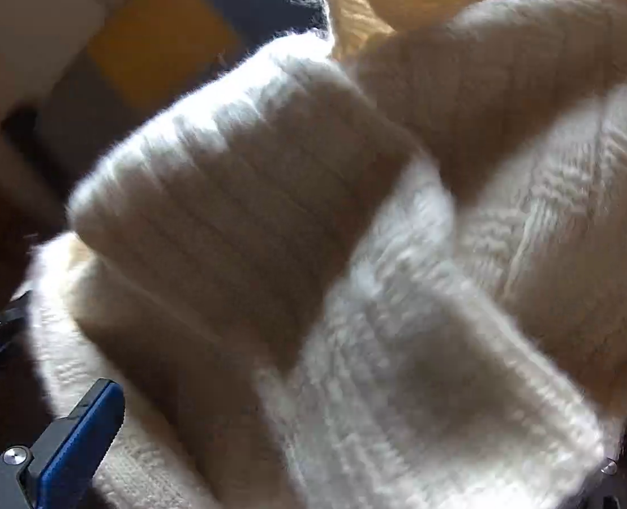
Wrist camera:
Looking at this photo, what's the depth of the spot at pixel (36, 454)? 0.053 m.
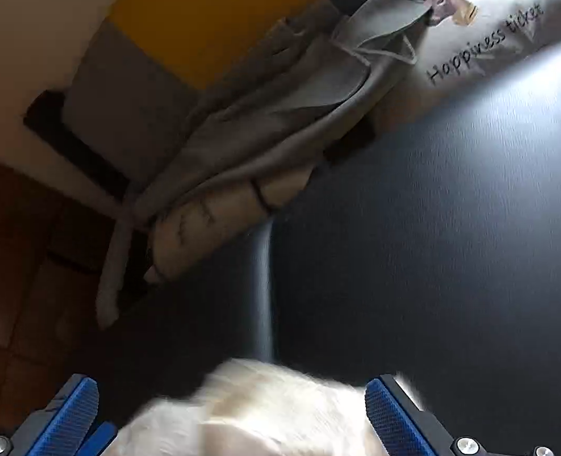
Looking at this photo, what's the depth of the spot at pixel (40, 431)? 0.054 m.
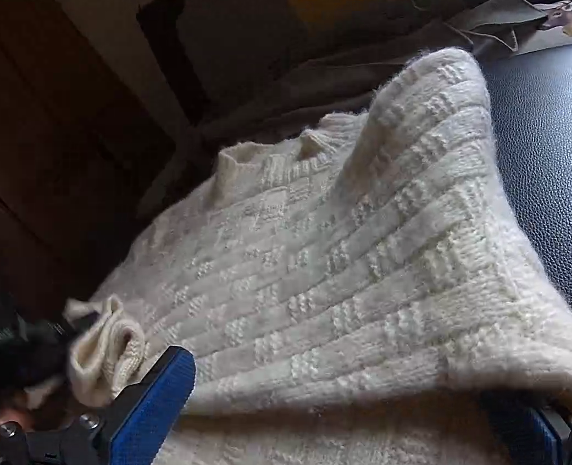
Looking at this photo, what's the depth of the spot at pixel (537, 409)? 0.062 m.
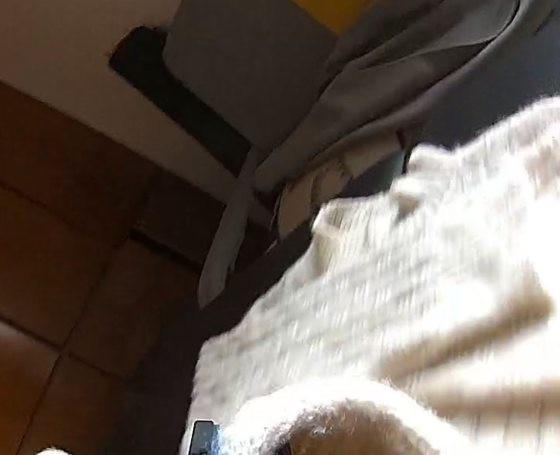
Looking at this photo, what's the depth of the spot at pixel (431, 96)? 0.633 m.
